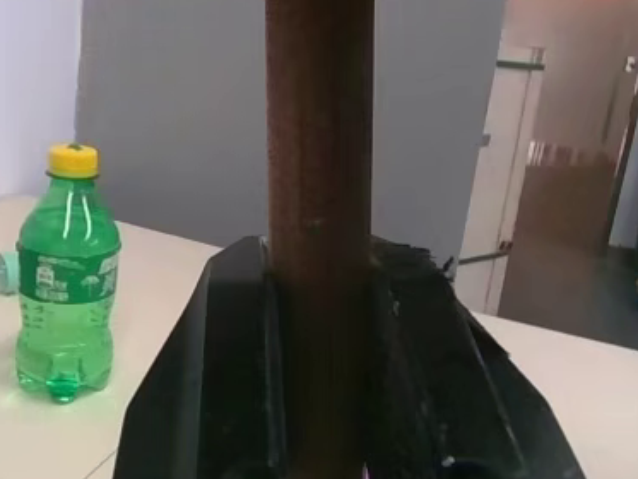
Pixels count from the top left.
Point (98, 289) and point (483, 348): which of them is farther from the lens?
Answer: point (98, 289)
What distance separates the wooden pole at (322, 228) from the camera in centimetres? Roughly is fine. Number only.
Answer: 8
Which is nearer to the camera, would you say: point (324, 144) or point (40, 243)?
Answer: point (324, 144)
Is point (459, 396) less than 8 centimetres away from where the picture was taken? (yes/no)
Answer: Yes
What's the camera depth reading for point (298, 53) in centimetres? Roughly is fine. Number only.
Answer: 7
